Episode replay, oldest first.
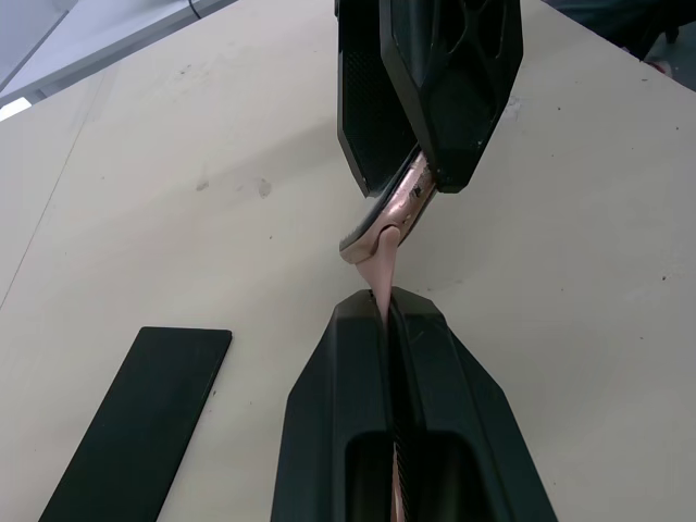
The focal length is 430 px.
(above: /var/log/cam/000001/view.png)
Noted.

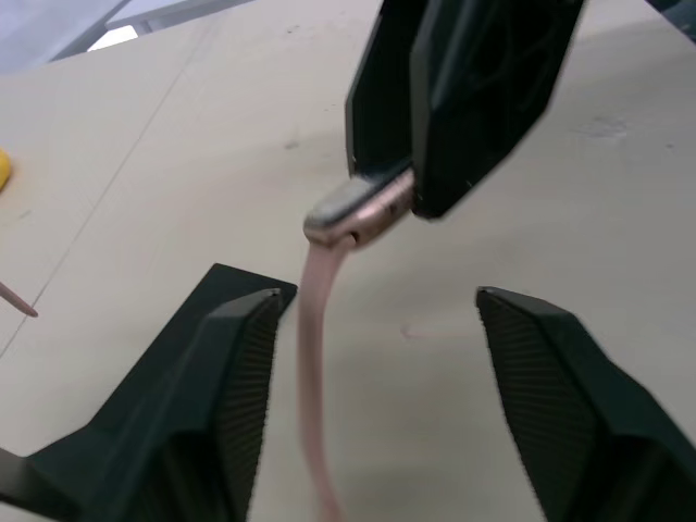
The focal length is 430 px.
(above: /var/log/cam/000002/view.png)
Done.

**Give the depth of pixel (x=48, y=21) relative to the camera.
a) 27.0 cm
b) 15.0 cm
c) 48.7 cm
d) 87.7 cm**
d)

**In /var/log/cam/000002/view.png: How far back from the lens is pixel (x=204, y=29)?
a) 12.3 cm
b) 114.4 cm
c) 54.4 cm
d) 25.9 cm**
c)

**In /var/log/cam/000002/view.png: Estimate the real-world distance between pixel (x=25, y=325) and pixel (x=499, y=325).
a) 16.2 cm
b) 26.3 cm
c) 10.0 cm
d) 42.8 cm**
b)

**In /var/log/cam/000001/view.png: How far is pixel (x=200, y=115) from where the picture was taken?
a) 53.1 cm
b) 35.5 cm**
b)

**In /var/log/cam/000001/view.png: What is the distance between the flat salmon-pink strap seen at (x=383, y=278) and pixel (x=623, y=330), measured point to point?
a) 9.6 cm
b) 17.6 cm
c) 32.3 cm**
a)

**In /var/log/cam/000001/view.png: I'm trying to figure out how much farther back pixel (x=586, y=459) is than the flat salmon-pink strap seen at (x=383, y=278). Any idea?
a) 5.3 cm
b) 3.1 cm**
b)

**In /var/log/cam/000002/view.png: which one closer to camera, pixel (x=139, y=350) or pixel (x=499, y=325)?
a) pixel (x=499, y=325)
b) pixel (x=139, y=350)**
a)

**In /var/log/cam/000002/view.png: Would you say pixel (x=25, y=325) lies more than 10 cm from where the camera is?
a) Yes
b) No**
a)

